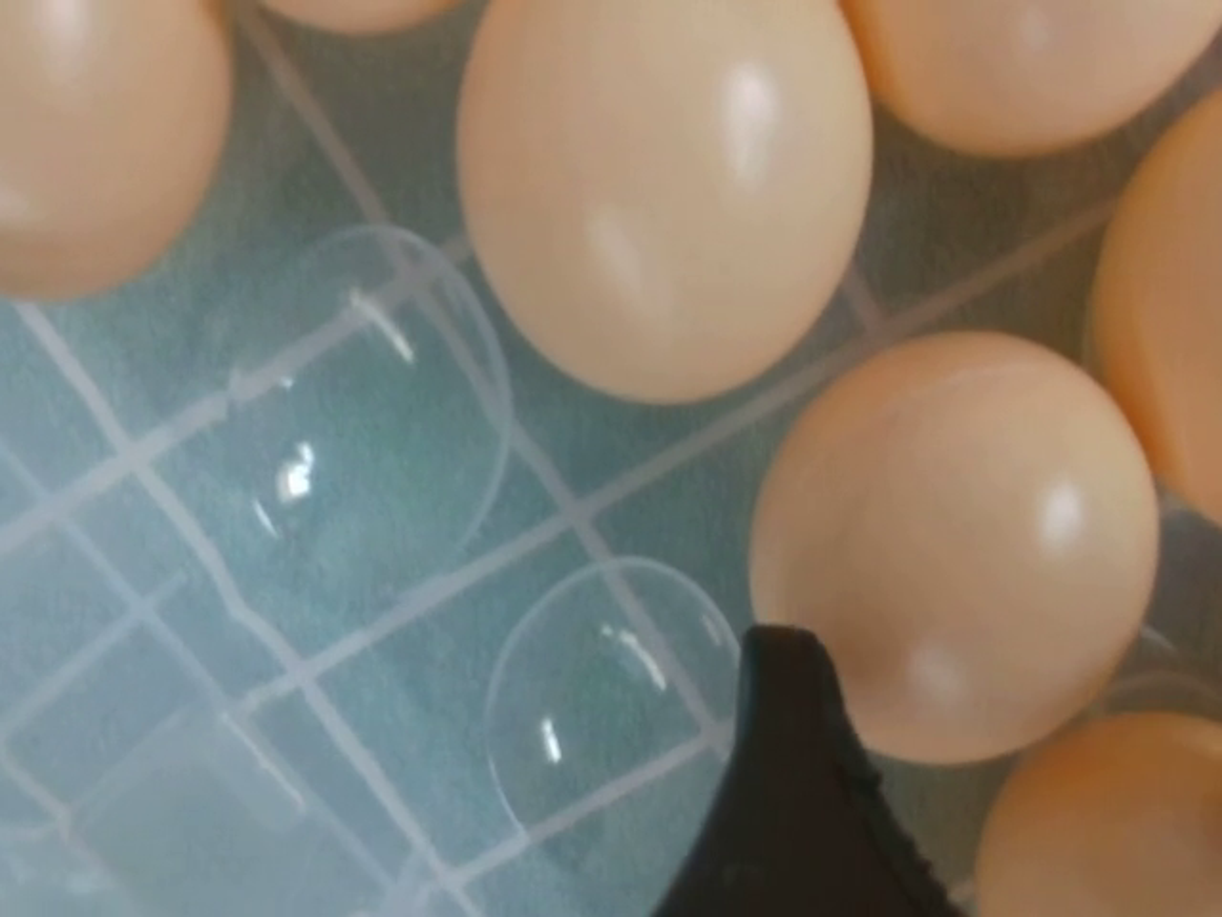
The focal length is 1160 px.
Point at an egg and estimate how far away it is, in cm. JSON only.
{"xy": [663, 157], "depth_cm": 10.7}
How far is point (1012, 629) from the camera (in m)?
0.118
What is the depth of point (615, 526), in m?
0.163
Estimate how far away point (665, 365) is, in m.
0.119
